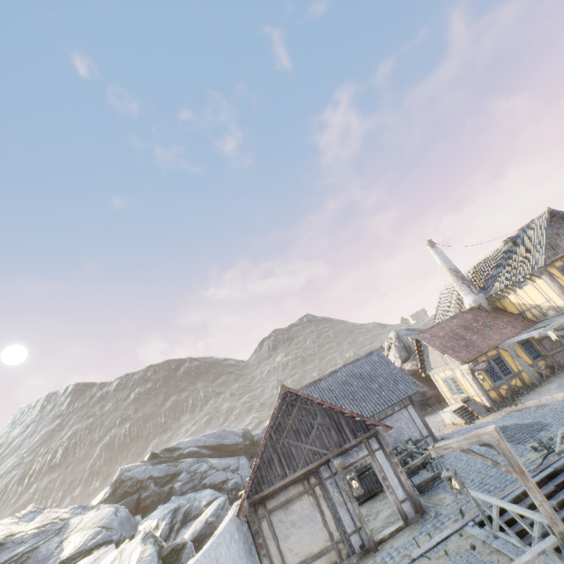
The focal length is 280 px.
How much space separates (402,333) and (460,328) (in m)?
8.64

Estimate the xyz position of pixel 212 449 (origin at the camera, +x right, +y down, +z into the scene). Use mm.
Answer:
(-6827, 16566, 27828)

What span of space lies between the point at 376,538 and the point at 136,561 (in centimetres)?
840

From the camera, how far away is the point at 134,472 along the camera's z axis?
2412 centimetres

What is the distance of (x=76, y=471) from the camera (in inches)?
2864

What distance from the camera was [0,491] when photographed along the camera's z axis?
72.1 meters

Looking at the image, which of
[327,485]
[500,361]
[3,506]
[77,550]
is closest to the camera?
[327,485]

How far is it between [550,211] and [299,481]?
22377 millimetres

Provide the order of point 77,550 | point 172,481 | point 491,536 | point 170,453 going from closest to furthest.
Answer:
point 491,536 < point 77,550 < point 172,481 < point 170,453

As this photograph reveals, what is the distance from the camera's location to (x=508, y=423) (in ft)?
46.2

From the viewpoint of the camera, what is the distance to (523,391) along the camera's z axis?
55.1ft

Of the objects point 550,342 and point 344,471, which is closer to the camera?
point 344,471

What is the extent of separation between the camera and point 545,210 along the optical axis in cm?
1850

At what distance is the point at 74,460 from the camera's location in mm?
76250

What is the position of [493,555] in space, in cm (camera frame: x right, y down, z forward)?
(527, 680, 701)

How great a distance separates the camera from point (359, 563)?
928cm

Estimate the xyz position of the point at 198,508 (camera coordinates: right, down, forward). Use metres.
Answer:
(-5.35, 14.53, 18.12)

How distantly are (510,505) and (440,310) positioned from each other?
81.2 feet

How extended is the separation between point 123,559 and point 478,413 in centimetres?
1906

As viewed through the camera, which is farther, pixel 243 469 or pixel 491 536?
pixel 243 469

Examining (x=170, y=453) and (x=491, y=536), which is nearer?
(x=491, y=536)

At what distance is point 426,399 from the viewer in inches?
982

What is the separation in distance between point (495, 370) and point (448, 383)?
3.07 m
